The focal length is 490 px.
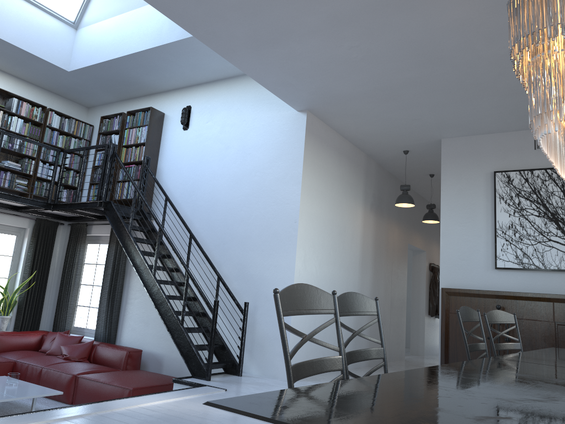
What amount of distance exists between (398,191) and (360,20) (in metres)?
5.43

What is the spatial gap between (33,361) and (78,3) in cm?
510

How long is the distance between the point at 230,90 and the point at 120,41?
1.67 m

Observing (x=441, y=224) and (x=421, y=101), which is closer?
(x=421, y=101)

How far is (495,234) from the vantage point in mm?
6260

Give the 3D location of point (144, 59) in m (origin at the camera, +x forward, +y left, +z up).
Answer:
(6.84, 1.93, 1.85)

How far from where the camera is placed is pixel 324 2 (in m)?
4.03

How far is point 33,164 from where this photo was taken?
7.71 meters

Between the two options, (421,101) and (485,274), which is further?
(485,274)

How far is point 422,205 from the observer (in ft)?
34.5

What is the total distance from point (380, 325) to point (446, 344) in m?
4.54

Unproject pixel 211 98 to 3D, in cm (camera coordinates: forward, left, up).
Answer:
(729, 107, 140)

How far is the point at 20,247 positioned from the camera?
7862 millimetres

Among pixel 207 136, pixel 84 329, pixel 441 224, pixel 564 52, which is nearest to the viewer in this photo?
pixel 564 52

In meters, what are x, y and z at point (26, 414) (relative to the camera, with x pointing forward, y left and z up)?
(3.26, 1.71, -1.48)

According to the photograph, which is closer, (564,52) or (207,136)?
(564,52)

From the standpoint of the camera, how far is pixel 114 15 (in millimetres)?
7101

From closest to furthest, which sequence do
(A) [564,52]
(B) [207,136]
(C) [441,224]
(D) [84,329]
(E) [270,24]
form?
(A) [564,52], (E) [270,24], (C) [441,224], (B) [207,136], (D) [84,329]

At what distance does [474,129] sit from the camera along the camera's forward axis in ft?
21.3

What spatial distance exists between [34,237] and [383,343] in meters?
7.16

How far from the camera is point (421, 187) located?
9815mm

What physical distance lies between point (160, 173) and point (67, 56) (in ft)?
7.41

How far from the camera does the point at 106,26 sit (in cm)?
716
